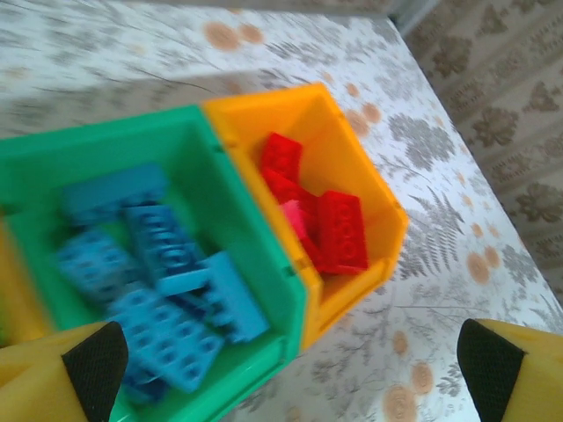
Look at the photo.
- quick check: pixel (x=41, y=18) or the green bin at (x=221, y=202) closer to cam?
- the green bin at (x=221, y=202)
- Give me the depth of pixel (x=509, y=200). Measure in cm. A rough figure will do.
- 57 centimeters
- How far into the scene is pixel (x=301, y=262), counting from the camera in cm? A rough figure will do.
- 21 centimeters
- Find the distance between pixel (x=256, y=318) and the camera. Measure in cm. A rough figure will do.
- 23 centimeters
- Give the depth of pixel (x=168, y=381) relative to the camera. Measure in cm. A rough figure will do.
- 20 centimeters
- Pixel (x=85, y=22) is how far from the camera in cm? A rough figure will do.
- 29 centimeters
- What is the true 3D distance from pixel (x=85, y=22) to the green bin at (x=221, y=202) in cm? A rough figure will do.
- 22 centimeters
